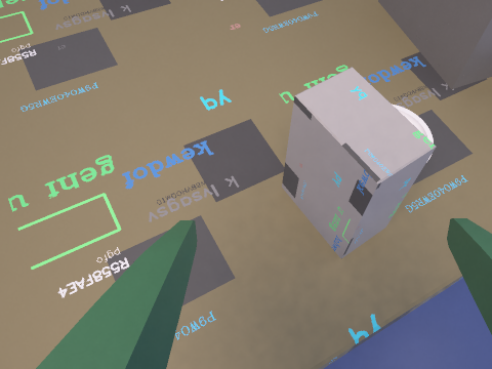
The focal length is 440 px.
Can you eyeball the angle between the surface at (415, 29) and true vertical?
0 degrees
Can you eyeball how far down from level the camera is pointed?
59 degrees
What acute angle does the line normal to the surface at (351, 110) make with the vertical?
0 degrees
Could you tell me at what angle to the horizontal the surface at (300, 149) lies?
90 degrees
